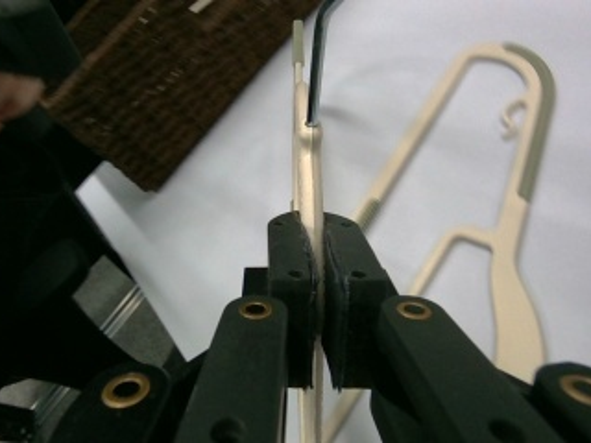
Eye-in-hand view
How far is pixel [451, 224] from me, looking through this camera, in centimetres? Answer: roughly 21.6 centimetres
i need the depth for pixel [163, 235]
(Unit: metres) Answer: roughly 0.351 metres
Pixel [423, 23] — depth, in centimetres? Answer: roughly 32.0 centimetres
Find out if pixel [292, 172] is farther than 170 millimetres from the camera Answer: yes
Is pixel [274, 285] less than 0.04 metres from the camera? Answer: no
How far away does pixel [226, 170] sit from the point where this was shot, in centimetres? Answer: roughly 35.4 centimetres
